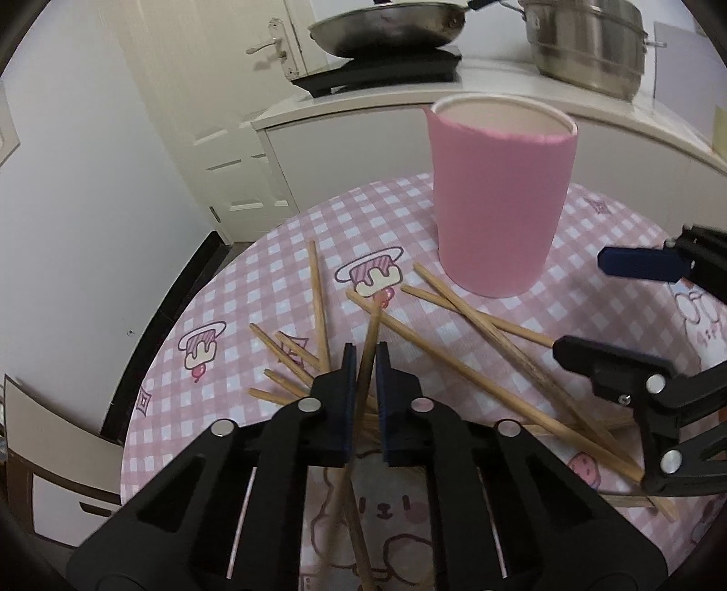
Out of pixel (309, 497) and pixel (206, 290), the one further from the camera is pixel (206, 290).
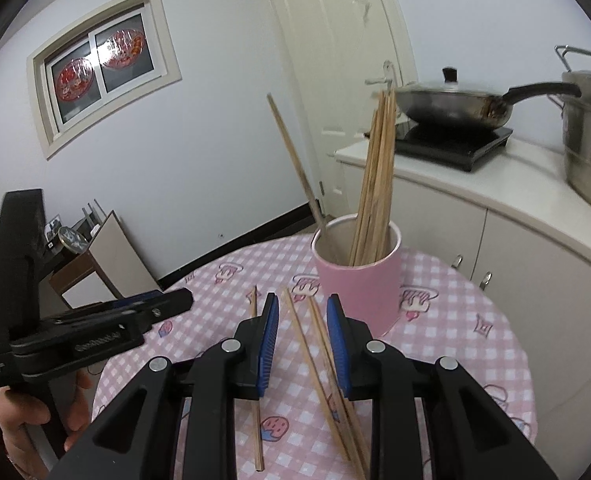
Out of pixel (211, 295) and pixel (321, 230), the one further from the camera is pixel (211, 295).
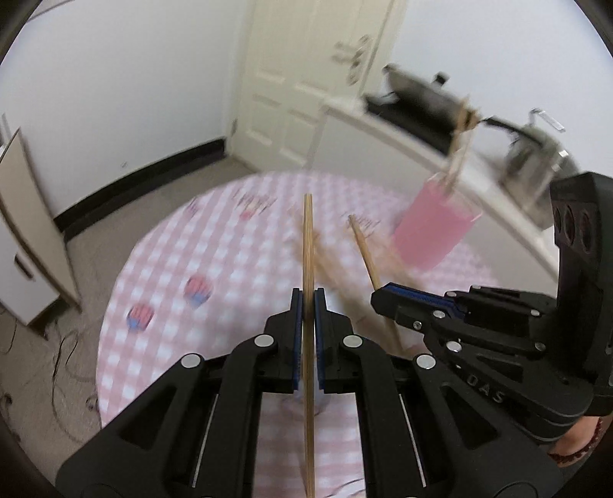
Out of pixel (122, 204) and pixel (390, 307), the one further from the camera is pixel (122, 204).
